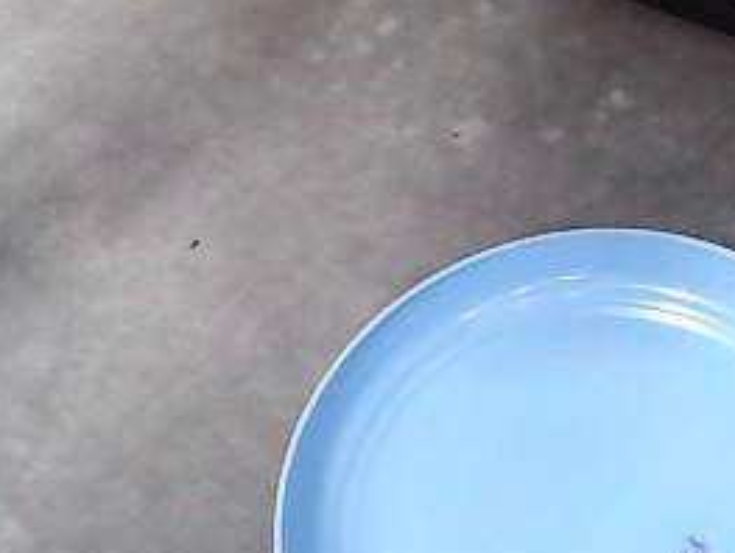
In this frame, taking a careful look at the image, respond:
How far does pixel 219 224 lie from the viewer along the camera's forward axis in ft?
1.80

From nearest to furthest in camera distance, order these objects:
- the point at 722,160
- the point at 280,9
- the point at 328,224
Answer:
the point at 722,160
the point at 328,224
the point at 280,9

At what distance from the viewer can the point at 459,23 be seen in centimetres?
57.1

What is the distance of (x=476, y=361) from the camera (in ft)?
1.50

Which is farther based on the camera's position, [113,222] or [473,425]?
[113,222]

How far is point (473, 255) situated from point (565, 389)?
0.06 meters

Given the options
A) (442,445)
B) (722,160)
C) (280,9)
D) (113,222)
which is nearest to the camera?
(442,445)

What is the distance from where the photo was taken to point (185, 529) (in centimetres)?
46.6

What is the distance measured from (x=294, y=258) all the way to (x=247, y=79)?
11.4cm

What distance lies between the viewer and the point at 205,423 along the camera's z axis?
49.1cm

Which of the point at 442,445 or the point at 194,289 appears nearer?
the point at 442,445

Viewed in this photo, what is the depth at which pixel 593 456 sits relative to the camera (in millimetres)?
424

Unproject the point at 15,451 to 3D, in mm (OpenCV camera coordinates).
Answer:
(-145, 72, 512)

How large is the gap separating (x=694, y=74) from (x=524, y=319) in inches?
5.22

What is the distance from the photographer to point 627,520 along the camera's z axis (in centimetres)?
40.8

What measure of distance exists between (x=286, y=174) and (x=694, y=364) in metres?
0.20

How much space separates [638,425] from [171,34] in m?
0.33

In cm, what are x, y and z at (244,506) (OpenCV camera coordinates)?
(-4.6, 8.6, 46.3)

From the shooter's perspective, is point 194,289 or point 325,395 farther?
point 194,289

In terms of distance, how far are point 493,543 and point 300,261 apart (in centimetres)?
15.8

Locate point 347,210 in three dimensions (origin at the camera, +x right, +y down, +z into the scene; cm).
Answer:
(-0.8, -2.8, 52.9)

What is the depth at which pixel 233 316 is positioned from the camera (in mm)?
516

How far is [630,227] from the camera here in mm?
480
